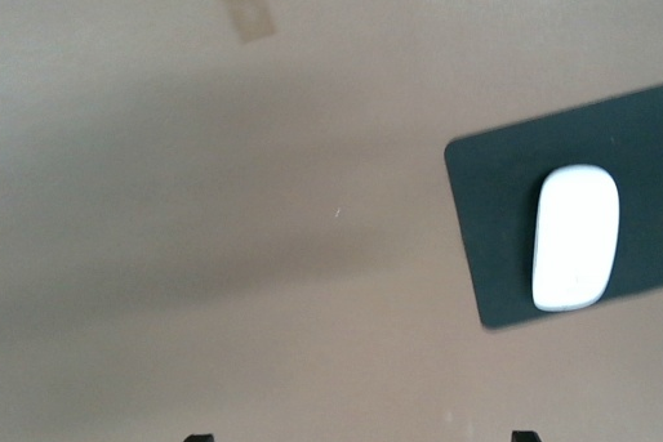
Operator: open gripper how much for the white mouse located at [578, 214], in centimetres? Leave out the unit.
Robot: 5.9
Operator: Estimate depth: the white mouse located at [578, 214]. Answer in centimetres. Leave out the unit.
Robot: 34.6
